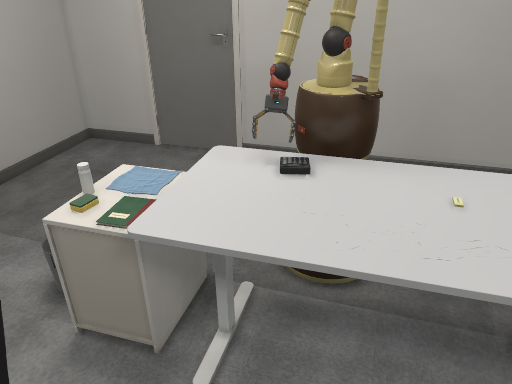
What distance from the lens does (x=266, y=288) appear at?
2089mm

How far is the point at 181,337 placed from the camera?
1.808 metres

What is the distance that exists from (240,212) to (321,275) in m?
0.933

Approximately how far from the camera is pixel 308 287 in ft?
6.863

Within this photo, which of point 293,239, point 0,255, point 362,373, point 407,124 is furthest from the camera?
point 407,124

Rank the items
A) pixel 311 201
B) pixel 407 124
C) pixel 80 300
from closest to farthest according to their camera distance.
pixel 311 201, pixel 80 300, pixel 407 124

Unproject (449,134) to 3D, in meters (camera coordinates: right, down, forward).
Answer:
(1.495, -0.444, 3.140)

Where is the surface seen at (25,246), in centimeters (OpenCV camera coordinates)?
(-138.9, 32.8, 244.9)

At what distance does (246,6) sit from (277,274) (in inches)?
83.65

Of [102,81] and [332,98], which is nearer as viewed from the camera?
[332,98]

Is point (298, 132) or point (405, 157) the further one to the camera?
point (405, 157)

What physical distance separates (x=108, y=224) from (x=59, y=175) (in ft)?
7.023

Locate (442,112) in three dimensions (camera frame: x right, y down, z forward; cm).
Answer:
(141.5, -60.3, 308.4)

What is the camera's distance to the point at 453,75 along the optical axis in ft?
9.678

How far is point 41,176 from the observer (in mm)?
3335

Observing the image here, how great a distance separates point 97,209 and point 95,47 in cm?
261.8

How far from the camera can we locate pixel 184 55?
11.419ft

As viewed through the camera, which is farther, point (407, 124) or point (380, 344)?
point (407, 124)

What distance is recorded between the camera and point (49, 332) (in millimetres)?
1843

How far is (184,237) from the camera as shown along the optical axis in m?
1.190

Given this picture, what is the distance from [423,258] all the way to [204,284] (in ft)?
4.252

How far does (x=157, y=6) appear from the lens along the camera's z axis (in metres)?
3.358

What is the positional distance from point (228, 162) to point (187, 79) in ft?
7.020
